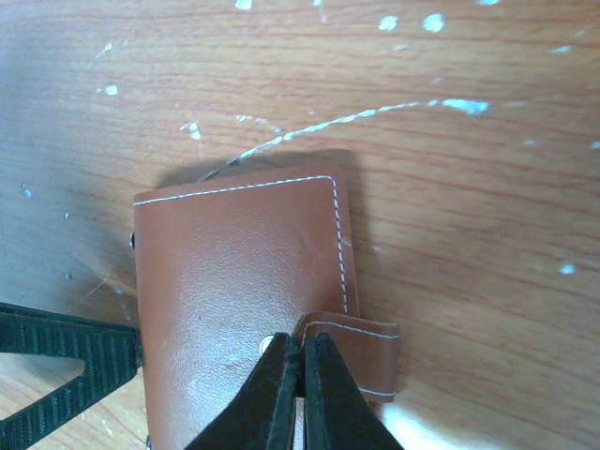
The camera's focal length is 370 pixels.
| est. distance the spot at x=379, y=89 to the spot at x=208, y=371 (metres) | 0.100 |
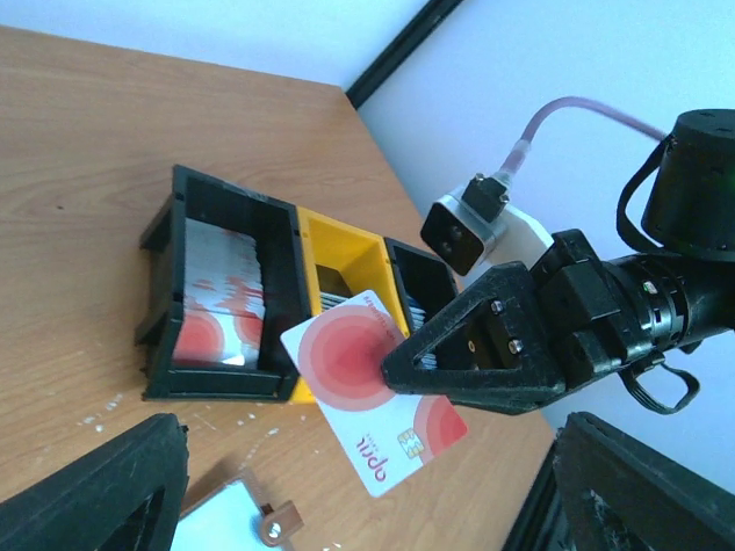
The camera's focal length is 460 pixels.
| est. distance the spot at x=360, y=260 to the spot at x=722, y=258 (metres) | 0.359 |
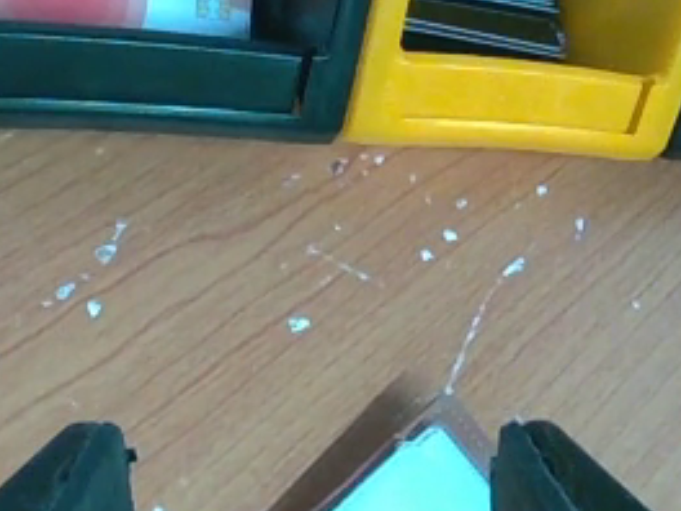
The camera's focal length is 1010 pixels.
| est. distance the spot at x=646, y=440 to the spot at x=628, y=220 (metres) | 0.079 |
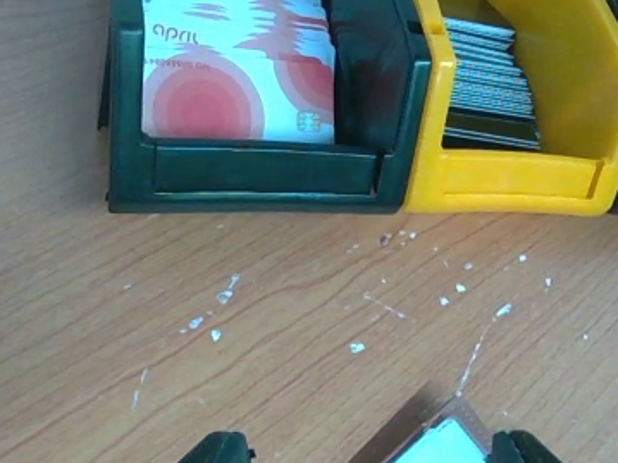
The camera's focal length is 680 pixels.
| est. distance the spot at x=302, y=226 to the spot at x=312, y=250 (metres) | 0.012 |
